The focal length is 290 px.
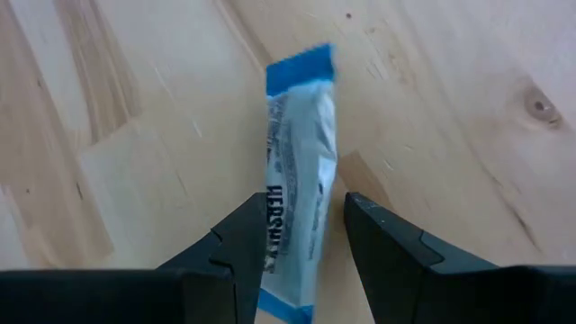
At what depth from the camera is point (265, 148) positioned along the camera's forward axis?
12.0 centimetres

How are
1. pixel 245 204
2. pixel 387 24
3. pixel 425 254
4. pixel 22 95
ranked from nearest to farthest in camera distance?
pixel 425 254 → pixel 245 204 → pixel 387 24 → pixel 22 95

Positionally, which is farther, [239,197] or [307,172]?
[239,197]

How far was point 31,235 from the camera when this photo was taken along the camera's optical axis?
0.449 feet

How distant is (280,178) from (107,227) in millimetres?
86

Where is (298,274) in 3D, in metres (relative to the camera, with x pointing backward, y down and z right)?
(-0.098, 0.038, 0.004)

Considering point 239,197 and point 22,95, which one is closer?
point 239,197

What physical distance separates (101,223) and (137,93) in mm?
61

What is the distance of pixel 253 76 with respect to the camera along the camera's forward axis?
124 millimetres

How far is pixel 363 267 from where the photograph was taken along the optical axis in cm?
8.8

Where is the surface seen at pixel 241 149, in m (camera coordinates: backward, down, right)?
(-0.122, -0.005, -0.018)

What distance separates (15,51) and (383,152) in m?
0.190

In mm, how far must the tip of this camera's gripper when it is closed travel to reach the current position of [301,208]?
13

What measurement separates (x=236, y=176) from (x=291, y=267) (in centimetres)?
4.3

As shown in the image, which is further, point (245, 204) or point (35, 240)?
point (35, 240)

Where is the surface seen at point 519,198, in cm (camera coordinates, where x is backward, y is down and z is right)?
(-10.0, 1.3, 8.1)

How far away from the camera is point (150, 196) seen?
0.417 ft

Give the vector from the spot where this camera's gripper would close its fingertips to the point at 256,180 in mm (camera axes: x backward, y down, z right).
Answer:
(-10, -11, -23)

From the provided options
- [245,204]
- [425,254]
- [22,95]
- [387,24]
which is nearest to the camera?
[425,254]

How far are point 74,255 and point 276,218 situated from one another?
0.100m

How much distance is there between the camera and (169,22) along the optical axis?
5.33 inches

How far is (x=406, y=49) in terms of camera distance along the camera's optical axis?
11.3 cm

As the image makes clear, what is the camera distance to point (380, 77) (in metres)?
0.114

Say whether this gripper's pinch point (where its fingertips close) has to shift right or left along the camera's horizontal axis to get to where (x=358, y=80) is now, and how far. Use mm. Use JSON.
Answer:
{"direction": "right", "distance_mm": 18}

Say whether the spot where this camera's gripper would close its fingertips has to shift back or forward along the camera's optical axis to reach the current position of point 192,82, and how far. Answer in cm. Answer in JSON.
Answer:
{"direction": "forward", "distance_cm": 2.0}

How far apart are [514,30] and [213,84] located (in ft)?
0.389

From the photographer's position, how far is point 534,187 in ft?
0.328
